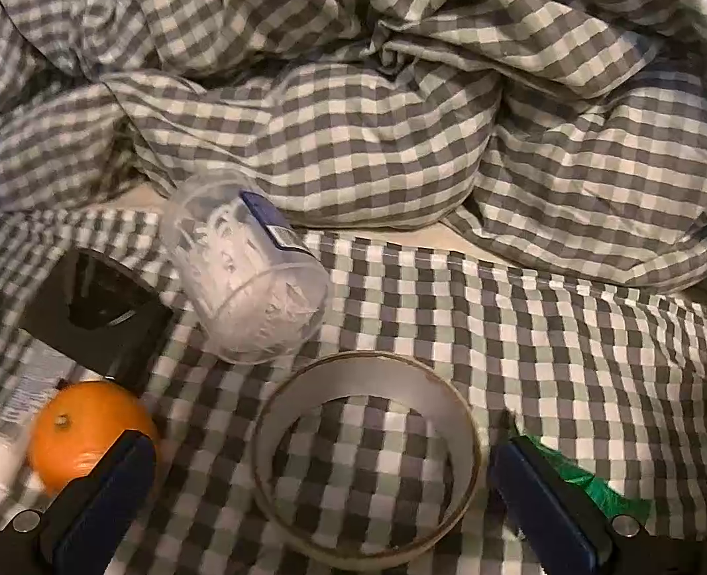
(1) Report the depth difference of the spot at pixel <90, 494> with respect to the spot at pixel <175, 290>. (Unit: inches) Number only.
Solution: -5.8
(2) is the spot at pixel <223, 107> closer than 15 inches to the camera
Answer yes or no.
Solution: yes
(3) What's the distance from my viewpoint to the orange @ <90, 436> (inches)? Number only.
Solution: 4.5
